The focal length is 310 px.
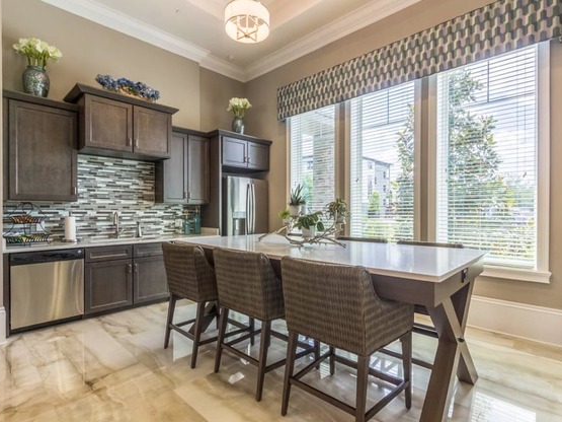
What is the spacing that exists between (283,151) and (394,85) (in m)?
1.93

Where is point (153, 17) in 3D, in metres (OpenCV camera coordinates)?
(-1.61, -2.43, 3.97)

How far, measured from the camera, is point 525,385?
206cm

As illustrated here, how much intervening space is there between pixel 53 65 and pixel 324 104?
3.20 metres

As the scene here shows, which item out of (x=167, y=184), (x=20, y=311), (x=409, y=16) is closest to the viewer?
(x=20, y=311)

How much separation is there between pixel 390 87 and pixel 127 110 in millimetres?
3060

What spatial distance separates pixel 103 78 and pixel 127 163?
105cm

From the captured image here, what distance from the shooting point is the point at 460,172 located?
10.6ft

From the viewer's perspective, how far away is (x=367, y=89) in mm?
3753

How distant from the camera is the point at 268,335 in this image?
1.97 m

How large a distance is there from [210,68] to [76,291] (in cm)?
373

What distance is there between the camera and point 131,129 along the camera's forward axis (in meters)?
3.67

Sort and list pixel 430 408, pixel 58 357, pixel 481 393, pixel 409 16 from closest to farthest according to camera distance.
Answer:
pixel 430 408
pixel 481 393
pixel 58 357
pixel 409 16

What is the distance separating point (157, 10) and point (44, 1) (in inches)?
46.1

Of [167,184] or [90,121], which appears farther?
[167,184]

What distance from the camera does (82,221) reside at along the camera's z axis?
3.75m

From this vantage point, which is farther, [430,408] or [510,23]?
[510,23]

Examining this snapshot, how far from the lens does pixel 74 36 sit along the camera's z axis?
3.68 metres

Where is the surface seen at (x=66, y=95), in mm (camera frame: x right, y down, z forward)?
(-2395, -1282, 3524)

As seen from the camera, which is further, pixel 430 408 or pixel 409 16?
pixel 409 16

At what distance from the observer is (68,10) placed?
143 inches

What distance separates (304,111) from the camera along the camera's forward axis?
14.6 feet

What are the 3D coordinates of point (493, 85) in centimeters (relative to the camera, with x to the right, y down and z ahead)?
(205, -120, 302)
